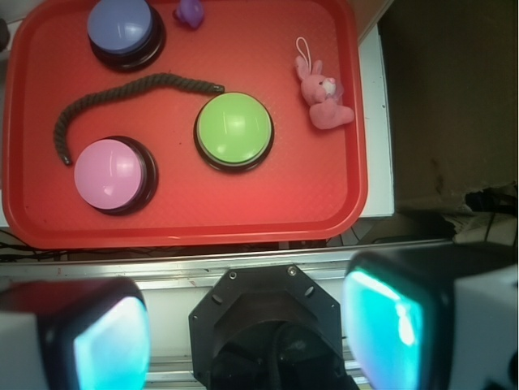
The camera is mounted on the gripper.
The physical width of the green button seen at x=234, y=129 comes out to eight centimetres.
